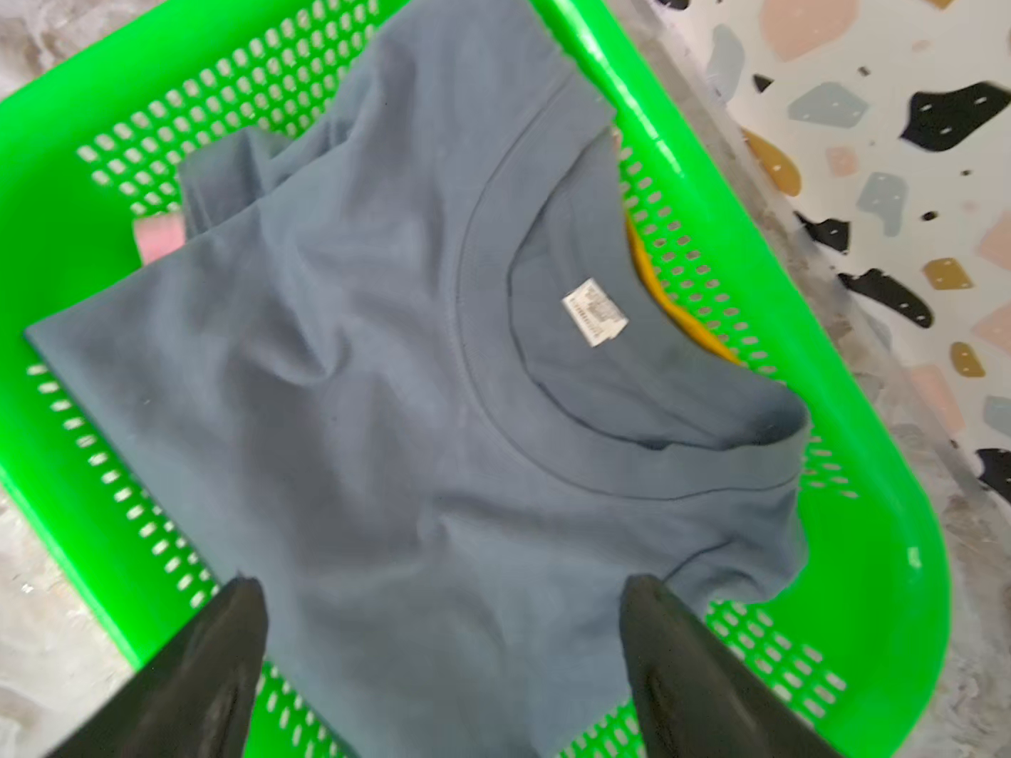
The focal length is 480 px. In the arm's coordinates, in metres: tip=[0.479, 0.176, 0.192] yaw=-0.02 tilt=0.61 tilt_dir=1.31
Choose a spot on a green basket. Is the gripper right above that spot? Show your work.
Green basket: at (244, 50)
Spot straight below the gripper: (407, 493)
Offset right in the image ~ -0.067 m
Offset up in the image ~ 0.158 m
Image right, in the arm's axes = (cos(yaw), sin(yaw)) = (cos(-0.02), sin(-0.02)) = (1.000, -0.020)
Image up, in the arm's axes = (-sin(yaw), cos(yaw)) = (0.020, 1.000)
Move = offset right * image right + offset up * image up = -0.067 * (1.000, -0.020) + 0.158 * (0.020, 1.000) = (-0.064, 0.159) m
Target = tip + move = (0.479, 0.176) + (-0.064, 0.159) = (0.415, 0.335) m
Length of the move = sqrt((-0.064)**2 + 0.159**2) = 0.171 m
Lined up (within 0.02 m)? 0.171 >= 0.02, so no
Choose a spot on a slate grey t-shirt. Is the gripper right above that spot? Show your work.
Slate grey t-shirt: at (344, 382)
Spot straight below the gripper: (407, 493)
Offset right in the image ~ -0.027 m
Offset up in the image ~ 0.042 m
Image right, in the arm's axes = (cos(yaw), sin(yaw)) = (cos(-0.02), sin(-0.02)) = (1.000, -0.020)
Image up, in the arm's axes = (-sin(yaw), cos(yaw)) = (0.020, 1.000)
Move = offset right * image right + offset up * image up = -0.027 * (1.000, -0.020) + 0.042 * (0.020, 1.000) = (-0.026, 0.043) m
Target = tip + move = (0.479, 0.176) + (-0.026, 0.043) = (0.453, 0.219) m
Length of the move = sqrt((-0.026)**2 + 0.043**2) = 0.050 m
Lined up (within 0.02 m)? 0.050 >= 0.02, so no
